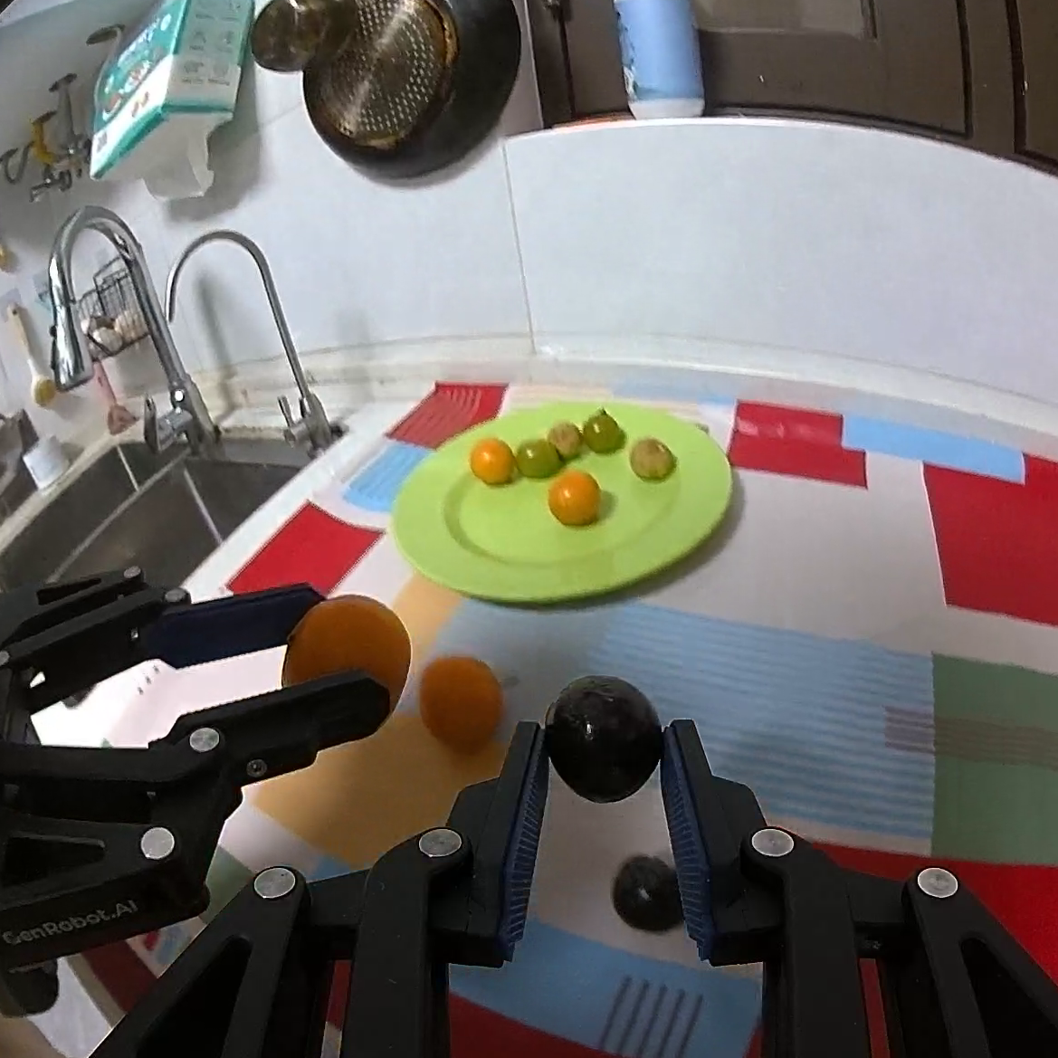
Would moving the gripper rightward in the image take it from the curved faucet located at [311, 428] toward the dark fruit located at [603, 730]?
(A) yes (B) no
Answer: A
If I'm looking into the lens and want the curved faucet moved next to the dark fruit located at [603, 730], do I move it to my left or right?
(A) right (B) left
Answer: B
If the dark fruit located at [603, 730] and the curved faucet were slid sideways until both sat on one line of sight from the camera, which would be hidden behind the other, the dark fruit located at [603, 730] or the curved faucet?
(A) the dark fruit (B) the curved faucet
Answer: B
